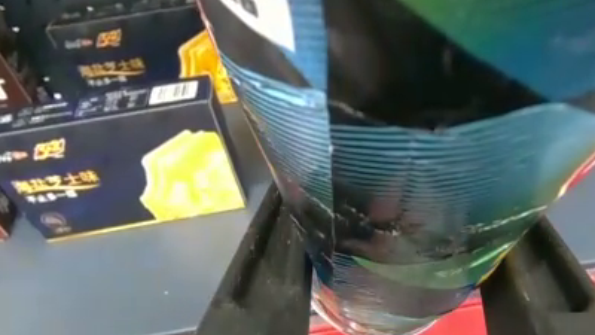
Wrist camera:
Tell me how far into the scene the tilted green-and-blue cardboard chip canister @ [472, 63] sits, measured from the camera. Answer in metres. roughly 0.038 metres
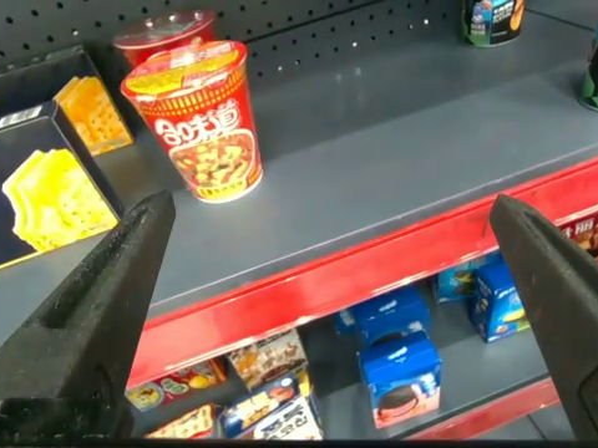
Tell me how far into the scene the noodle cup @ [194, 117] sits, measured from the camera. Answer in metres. roughly 0.281 metres
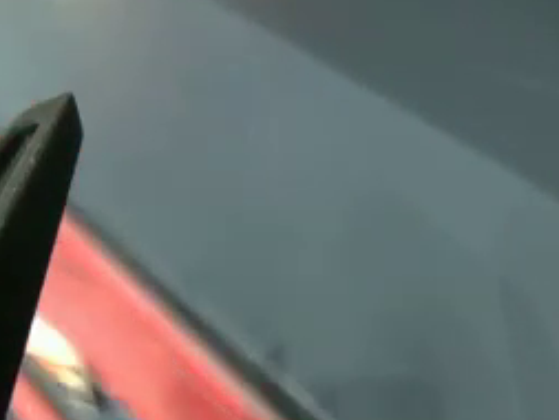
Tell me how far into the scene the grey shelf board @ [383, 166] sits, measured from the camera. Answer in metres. roughly 0.288 metres
